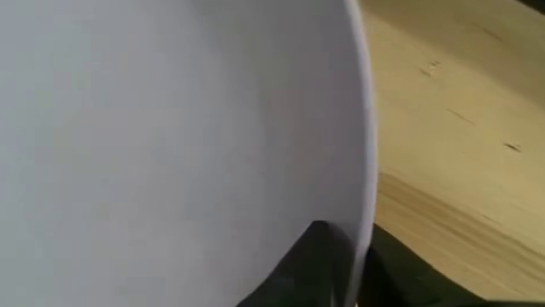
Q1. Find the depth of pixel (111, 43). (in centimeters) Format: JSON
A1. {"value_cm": 12.8}

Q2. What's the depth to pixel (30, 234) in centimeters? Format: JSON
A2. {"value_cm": 13.5}

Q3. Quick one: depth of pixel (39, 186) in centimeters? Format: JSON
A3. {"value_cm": 13.4}

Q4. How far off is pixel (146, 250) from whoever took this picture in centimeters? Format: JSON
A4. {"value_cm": 13.0}

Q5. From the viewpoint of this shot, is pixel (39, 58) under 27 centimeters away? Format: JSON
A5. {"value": true}

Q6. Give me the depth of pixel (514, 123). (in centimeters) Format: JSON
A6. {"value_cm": 11.7}

